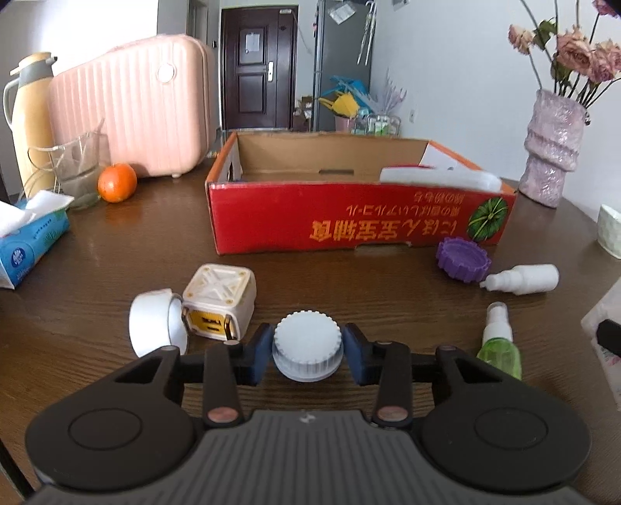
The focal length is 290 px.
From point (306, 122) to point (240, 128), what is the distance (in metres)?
1.32

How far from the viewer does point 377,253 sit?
274 millimetres

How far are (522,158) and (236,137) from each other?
91.8 centimetres

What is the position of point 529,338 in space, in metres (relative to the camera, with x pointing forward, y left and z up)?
(0.185, -0.184, -0.067)

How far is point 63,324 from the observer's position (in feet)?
0.57

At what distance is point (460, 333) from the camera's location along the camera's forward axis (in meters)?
0.19

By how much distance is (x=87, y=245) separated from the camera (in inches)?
10.57

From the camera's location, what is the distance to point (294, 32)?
11.143 ft

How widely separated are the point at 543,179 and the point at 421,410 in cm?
57.2

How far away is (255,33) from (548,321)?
4.82 meters

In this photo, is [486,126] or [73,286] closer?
[73,286]

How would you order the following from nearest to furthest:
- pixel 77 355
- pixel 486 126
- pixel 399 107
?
pixel 77 355
pixel 486 126
pixel 399 107

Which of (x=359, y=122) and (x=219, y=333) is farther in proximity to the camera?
(x=359, y=122)

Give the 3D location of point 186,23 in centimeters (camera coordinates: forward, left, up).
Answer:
(226.0, 138.5, 266.4)

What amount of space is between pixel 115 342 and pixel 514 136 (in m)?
1.16

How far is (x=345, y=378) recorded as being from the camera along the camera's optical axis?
0.543 feet

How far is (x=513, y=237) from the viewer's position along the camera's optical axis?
12.86 inches

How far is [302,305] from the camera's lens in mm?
216

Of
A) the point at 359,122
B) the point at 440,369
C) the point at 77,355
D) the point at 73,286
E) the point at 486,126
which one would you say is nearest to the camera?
the point at 440,369

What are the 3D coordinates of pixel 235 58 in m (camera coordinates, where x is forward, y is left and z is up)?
(3.587, 1.131, 3.085)

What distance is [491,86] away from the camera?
32.49 inches

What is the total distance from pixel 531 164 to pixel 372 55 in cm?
260.1

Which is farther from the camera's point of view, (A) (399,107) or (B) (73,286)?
(A) (399,107)
